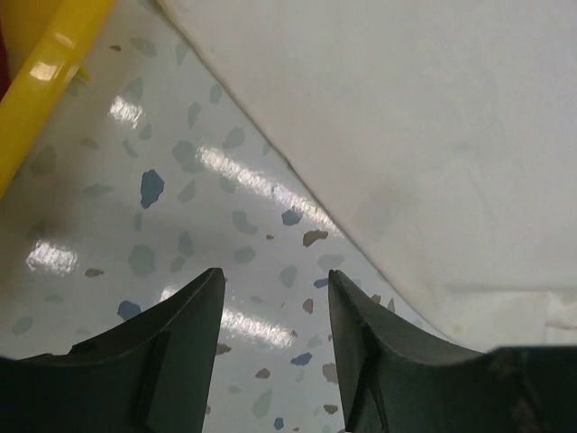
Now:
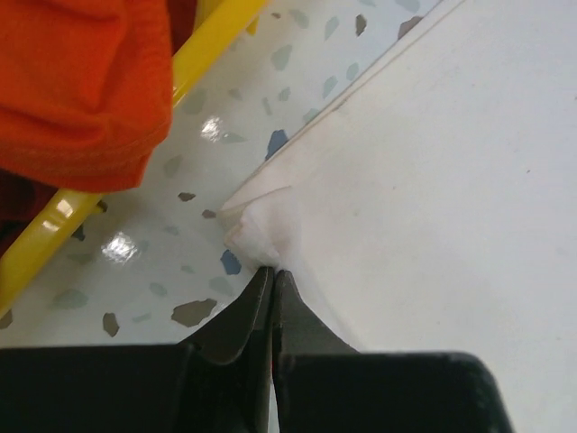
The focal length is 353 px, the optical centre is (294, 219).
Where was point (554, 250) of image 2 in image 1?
[445, 223]
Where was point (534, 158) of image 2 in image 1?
[414, 142]
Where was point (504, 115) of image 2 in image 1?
[380, 108]
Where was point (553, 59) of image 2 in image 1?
[417, 43]
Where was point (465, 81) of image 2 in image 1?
[336, 81]
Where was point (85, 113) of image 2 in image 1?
out of view
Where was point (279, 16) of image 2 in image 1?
[120, 48]
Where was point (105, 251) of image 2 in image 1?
out of view
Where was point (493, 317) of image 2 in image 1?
[400, 296]
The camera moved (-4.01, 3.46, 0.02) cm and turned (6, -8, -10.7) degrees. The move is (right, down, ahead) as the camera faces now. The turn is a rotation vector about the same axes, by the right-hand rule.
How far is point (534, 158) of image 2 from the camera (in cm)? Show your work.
In image 1: (414, 142)
Lens distortion: small
With the camera's turn undone = (414, 142) rotated by (-6, 8, 10.7) degrees = (479, 206)
Parallax in x = 479 − 534 = -55 px
Pixels from centre = 479 − 294 = 185 px
Depth = (focal length × move right − pixels from centre × move ahead) ÷ parallax = (353 × (-4.01) − 185 × 0.02) ÷ (-55) = (-1415.53 − 3.7) ÷ (-55) = -1419.23 ÷ (-55) = 25.8 cm
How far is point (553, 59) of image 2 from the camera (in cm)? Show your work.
In image 1: (417, 43)
Lens distortion: small
With the camera's turn undone = (417, 43) rotated by (-6, 8, 10.7) degrees = (497, 108)
Parallax in x = 497 − 553 = -56 px
Pixels from centre = 497 − 294 = 203 px
Depth = (focal length × move right − pixels from centre × move ahead) ÷ parallax = (353 × (-4.01) − 203 × 0.02) ÷ (-56) = (-1415.53 − 4.06) ÷ (-56) = -1419.59 ÷ (-56) = 25.3 cm
